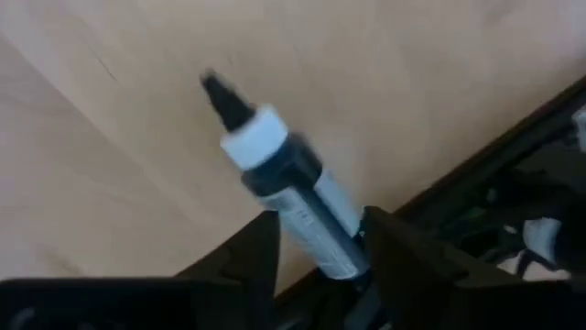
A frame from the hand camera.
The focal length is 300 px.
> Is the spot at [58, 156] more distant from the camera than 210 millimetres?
No
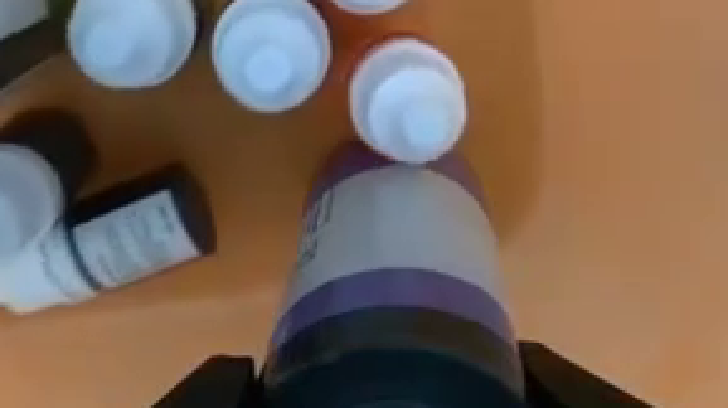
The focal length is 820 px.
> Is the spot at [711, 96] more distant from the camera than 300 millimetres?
No
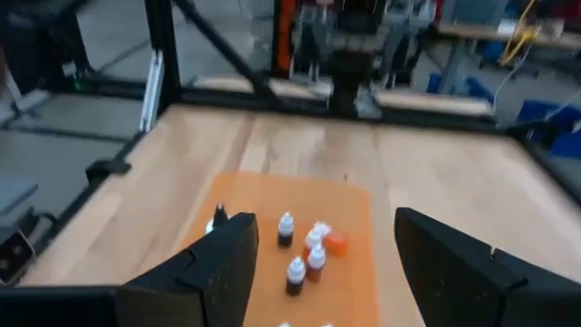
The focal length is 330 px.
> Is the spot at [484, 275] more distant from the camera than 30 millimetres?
Yes
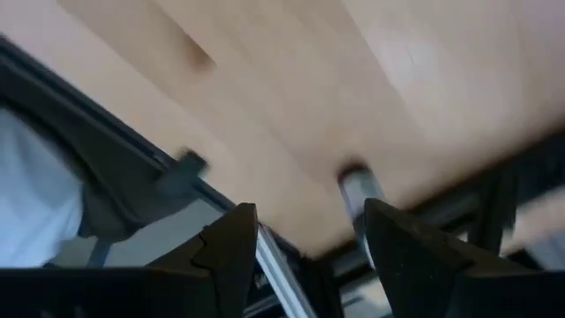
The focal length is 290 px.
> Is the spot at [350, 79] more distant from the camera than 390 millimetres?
No
